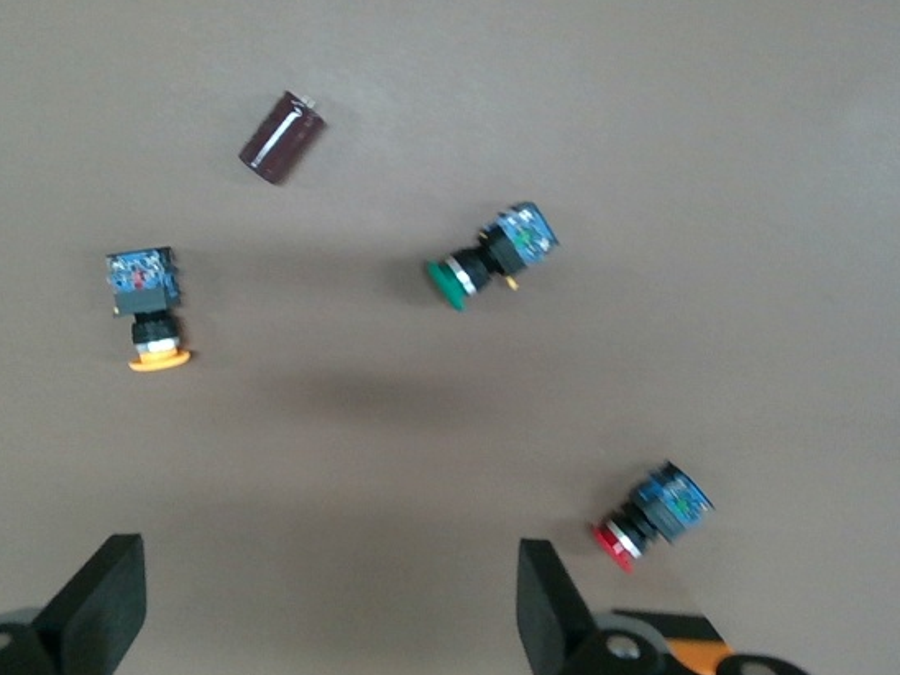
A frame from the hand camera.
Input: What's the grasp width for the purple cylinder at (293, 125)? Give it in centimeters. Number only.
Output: 2.9
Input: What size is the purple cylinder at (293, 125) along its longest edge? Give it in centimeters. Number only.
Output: 5.3
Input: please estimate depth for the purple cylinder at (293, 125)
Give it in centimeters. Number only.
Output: 38.5
